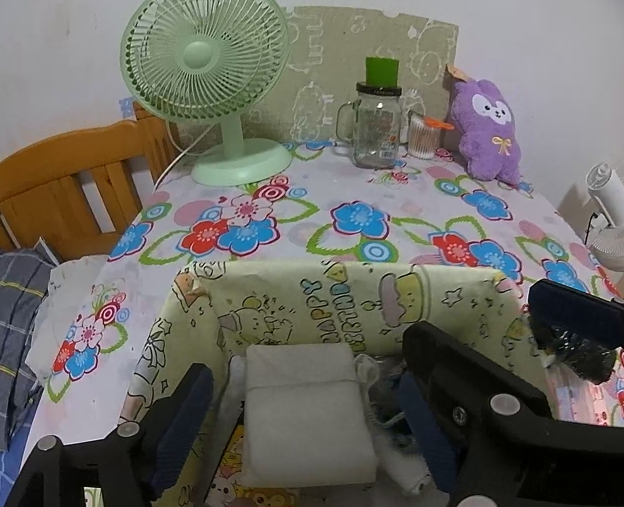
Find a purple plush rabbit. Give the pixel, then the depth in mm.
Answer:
(491, 133), 458 mm

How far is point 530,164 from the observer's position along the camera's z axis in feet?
2.017

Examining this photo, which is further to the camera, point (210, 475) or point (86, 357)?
point (86, 357)

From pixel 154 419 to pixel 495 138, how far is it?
1.965ft

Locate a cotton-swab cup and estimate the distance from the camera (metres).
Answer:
(426,136), 0.516 metres

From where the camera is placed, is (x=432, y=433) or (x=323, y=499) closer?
(x=432, y=433)

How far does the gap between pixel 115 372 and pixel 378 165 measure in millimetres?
464

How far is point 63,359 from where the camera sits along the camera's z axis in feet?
0.714

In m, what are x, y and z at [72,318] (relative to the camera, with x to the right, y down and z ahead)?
(-0.351, 0.085, 0.342)

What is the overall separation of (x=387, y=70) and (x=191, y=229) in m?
0.368

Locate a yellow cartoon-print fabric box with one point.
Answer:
(291, 298)

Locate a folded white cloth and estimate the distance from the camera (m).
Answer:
(306, 418), 0.141 m

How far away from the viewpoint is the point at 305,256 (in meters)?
0.325

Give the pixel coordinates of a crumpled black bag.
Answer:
(575, 353)

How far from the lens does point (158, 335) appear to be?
5.22 inches

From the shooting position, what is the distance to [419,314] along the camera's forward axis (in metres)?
0.179

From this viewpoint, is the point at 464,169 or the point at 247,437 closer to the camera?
the point at 247,437

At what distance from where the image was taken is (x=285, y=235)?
356 millimetres

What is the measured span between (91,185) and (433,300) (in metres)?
0.779

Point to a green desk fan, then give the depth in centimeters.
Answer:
[211, 69], 30.7 centimeters

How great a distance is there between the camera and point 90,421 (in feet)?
0.572

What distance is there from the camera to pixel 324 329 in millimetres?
189

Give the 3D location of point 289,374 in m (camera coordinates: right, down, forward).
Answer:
(-0.013, 0.068, 0.163)
